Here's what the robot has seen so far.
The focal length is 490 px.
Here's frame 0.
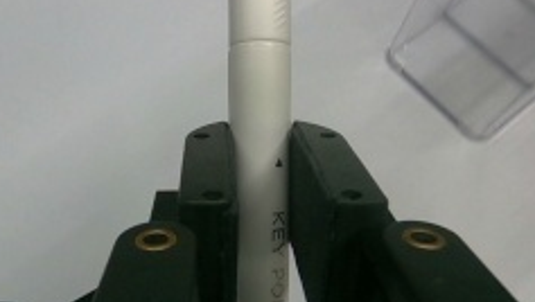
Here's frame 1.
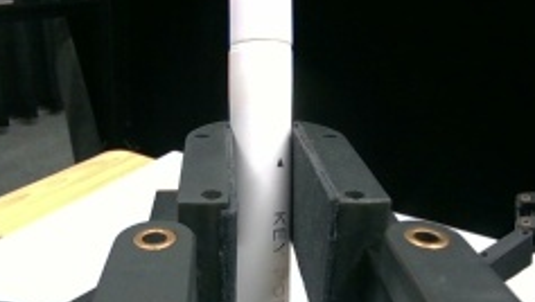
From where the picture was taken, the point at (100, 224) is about 43.6 cm away.
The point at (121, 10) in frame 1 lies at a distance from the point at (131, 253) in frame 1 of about 139.4 cm.
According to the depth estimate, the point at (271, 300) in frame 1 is 9.7 cm from the camera.
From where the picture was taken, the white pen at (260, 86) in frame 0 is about 9.6 cm away.
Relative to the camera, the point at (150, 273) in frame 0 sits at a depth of 6.4 cm.
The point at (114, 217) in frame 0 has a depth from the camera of 19.1 cm.
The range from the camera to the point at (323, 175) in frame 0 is 8.6 cm.
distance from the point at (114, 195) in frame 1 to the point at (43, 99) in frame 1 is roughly 243.5 cm
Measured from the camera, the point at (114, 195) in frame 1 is 48.9 cm away.
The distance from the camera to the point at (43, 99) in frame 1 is 264.5 cm.
